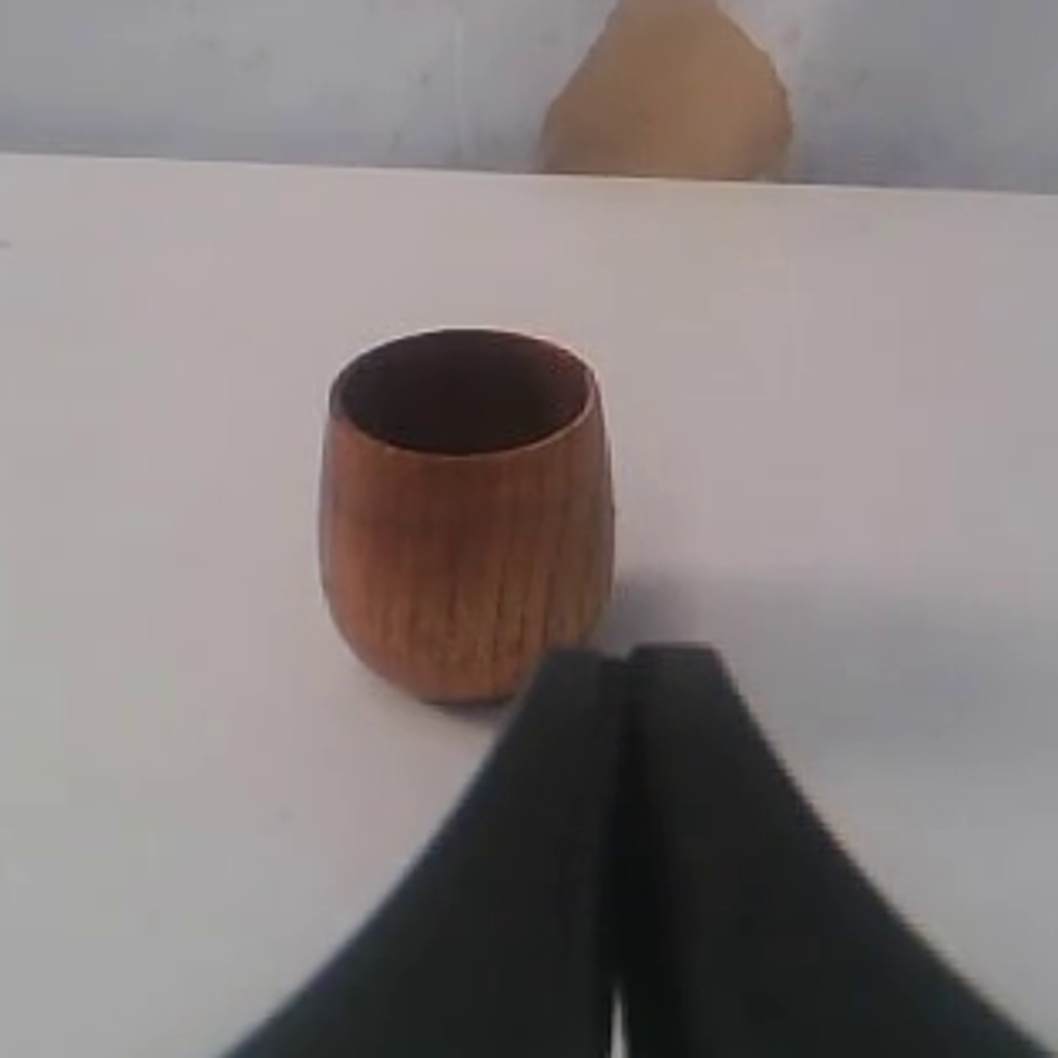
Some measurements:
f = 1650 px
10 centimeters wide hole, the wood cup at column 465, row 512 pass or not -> Yep
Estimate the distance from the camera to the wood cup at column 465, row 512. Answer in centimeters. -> 37.5 centimeters
